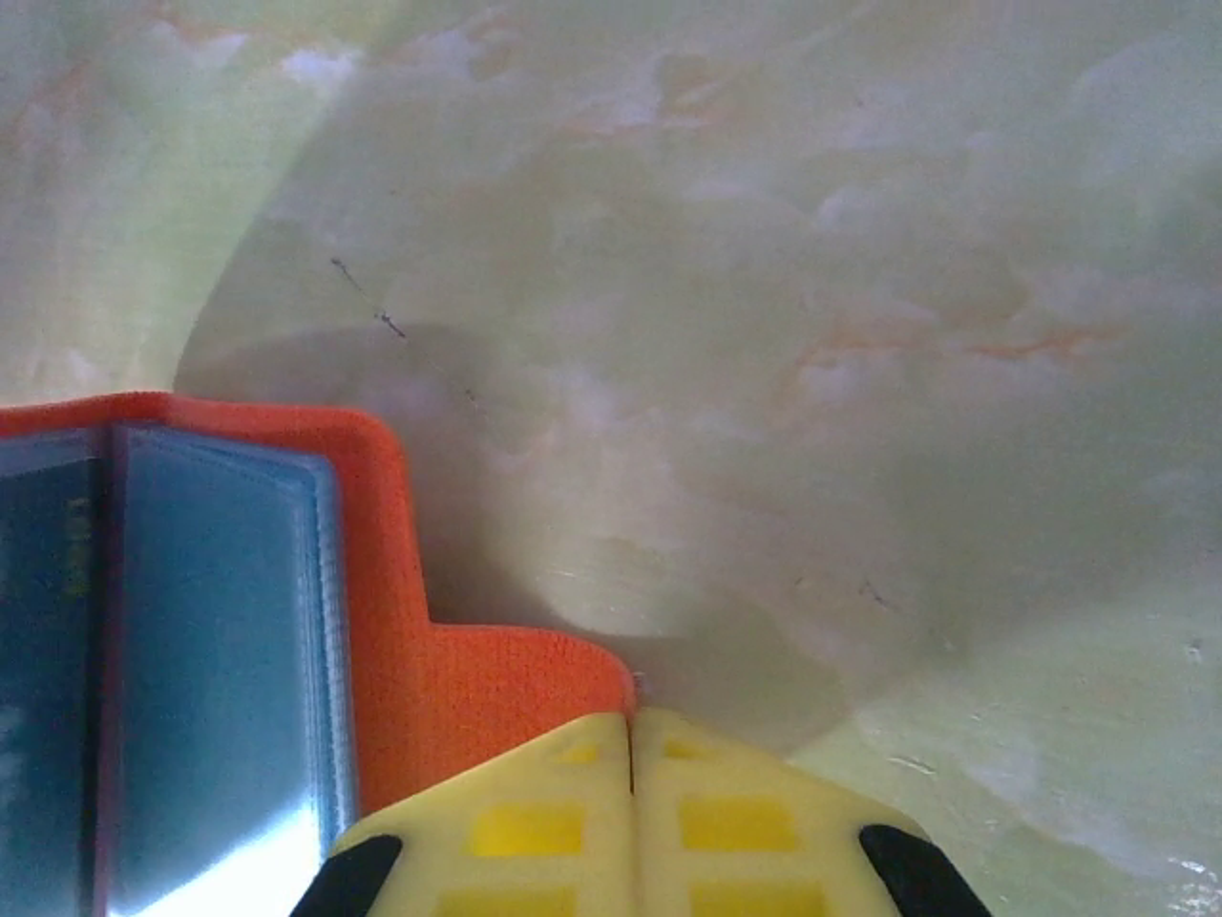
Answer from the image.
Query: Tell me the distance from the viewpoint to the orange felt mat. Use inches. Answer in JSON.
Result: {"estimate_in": 4.1}
